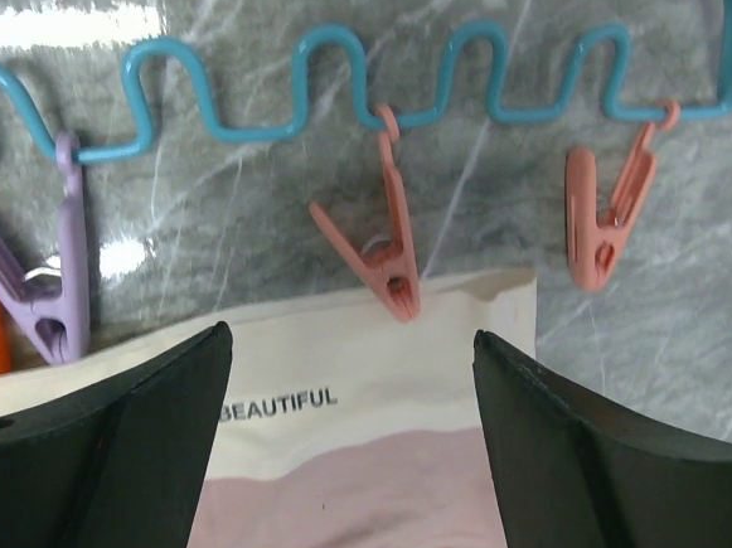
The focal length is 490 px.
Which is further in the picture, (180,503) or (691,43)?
(691,43)

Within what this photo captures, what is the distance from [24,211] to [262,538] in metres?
0.18

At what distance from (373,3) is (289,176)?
62mm

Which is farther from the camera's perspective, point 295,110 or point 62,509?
point 295,110

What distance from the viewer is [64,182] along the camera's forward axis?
158 mm

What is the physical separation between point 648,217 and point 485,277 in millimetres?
79

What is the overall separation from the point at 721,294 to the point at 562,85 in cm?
14.6

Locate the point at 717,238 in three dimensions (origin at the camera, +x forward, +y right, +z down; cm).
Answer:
(22.9, 16.6, -1.7)

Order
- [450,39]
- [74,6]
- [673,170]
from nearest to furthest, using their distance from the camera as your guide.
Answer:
[74,6] < [450,39] < [673,170]

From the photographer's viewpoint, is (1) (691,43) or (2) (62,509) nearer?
(2) (62,509)

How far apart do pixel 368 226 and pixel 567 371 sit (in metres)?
0.13

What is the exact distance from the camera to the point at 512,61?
175 millimetres

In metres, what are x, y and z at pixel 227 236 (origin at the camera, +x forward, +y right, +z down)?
(0.176, -0.049, -0.013)

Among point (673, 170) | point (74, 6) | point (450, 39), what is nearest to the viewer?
point (74, 6)

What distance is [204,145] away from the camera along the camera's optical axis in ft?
0.54

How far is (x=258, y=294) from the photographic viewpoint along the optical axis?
7.39 inches

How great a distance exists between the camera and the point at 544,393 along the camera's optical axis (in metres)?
0.09

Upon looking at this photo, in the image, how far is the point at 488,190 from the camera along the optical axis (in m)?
0.19

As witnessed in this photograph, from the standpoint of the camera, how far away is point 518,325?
8.36 inches

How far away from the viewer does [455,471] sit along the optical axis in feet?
0.80

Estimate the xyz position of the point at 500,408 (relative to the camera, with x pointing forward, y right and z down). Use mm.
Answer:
(118, 33, 33)

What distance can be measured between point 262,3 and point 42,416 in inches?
5.09

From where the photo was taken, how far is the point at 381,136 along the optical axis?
6.80 inches
